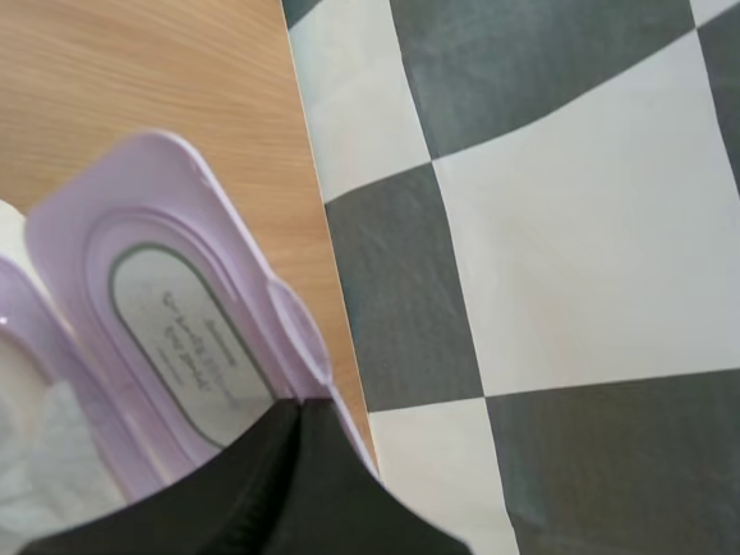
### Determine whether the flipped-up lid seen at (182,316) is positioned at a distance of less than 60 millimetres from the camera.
no

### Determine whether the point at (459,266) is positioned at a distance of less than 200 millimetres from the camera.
no

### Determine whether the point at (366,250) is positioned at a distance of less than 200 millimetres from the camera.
no

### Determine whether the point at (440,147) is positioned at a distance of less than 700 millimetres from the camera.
yes

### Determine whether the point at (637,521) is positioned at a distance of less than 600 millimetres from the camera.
yes

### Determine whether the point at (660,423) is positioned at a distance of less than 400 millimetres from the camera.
yes

